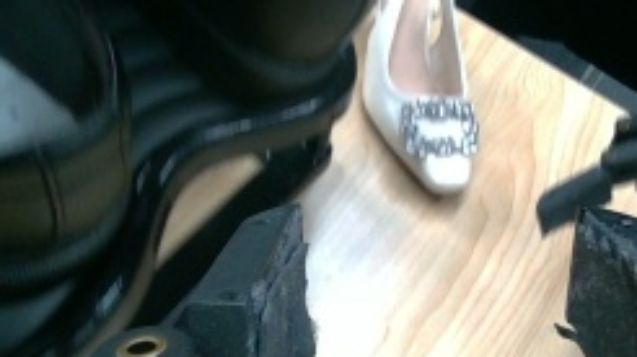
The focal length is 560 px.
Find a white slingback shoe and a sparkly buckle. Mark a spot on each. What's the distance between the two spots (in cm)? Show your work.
White slingback shoe: at (415, 78), depth ≈ 43.8 cm
Sparkly buckle: at (438, 125), depth ≈ 39.7 cm
Gap in the image plane ≈ 4.7 cm
Depth gap = 43.8 − 39.7 = 4.1 cm
Straight-line distance = √(gap in the image plane² + depth gap²) = √(4.7² + 4.1²) = 6.2 cm
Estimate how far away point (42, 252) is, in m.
0.187
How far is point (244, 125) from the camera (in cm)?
26.6
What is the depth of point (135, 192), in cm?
22.9
